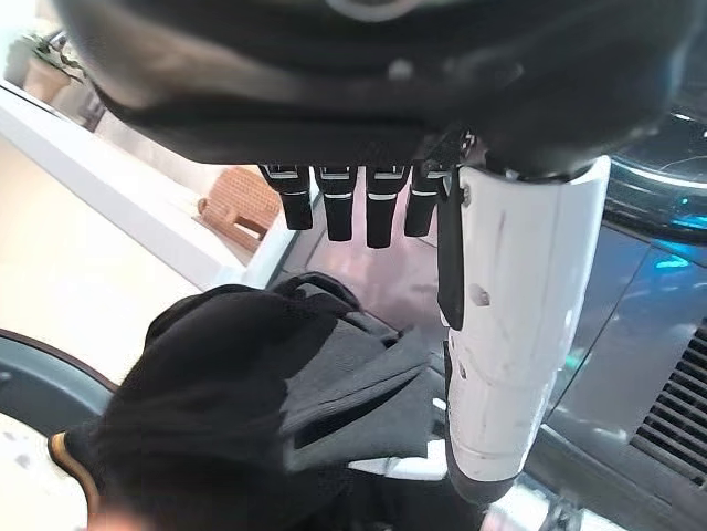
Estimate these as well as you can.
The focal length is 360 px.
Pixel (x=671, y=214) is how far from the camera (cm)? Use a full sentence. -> Pixel (x=671, y=214) sits 29.2 centimeters from the camera.
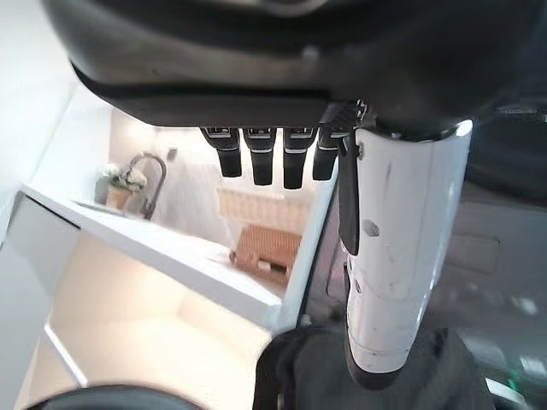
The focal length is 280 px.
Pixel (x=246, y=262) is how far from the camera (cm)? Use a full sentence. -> Pixel (x=246, y=262) sits 69.0 centimeters from the camera.
